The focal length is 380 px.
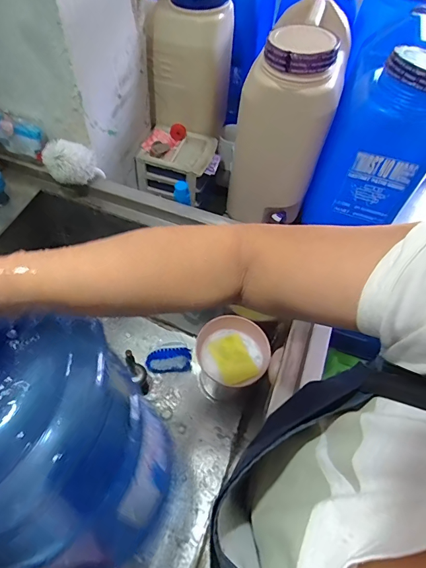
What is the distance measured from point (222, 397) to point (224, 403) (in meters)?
0.01

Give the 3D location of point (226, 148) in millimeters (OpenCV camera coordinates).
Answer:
(33, -359, 992)

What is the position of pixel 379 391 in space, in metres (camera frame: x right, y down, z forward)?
(0.107, 0.069, 0.255)

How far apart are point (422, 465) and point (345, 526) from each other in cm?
6.0

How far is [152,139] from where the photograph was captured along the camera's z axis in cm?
88.5

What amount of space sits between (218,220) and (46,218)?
38.7cm

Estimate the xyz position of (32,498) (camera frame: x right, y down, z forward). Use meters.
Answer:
(-0.162, 0.191, 0.336)

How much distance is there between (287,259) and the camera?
288 millimetres

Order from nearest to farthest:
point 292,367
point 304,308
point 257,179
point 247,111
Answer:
point 304,308
point 292,367
point 247,111
point 257,179

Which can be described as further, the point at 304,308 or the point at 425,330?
the point at 304,308

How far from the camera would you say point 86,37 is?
21.35 inches

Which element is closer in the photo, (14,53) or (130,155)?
(14,53)

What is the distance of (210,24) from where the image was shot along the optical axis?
2.379 feet

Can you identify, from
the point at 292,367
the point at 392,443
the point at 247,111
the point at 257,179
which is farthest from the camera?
the point at 257,179

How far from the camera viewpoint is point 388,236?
258 millimetres

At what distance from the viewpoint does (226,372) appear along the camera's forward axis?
0.80 meters

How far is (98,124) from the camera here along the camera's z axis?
2.160ft

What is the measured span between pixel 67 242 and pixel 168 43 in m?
0.46

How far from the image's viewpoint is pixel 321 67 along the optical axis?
0.60 metres

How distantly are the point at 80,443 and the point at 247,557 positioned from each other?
0.651 ft

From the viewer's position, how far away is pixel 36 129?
2.079 ft

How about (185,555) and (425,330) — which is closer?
(425,330)

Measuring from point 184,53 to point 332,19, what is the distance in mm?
301
